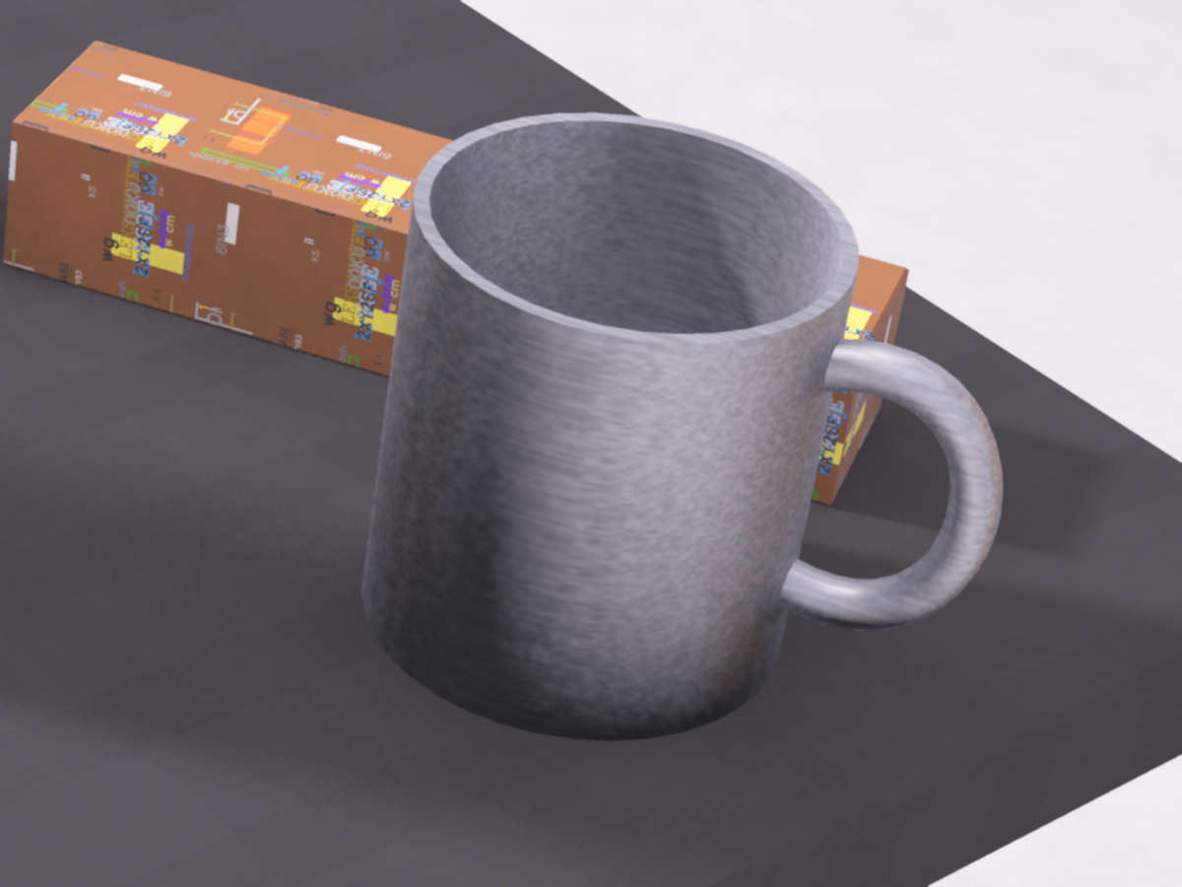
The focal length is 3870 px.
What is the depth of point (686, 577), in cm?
72.1
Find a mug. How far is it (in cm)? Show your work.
Pixel: (625, 455)
Edge pixels: (386, 399), (1001, 479)
Apparent span = √((1001 − 386)² + (479 − 399)²) = 620 px
Actual span ≈ 11.7 cm
Distance from the camera = focal length × actual span ÷ apparent span = 3870 × 11.7 ÷ 620 = 73.0 cm
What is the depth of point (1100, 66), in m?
3.044
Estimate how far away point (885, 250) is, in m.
2.748
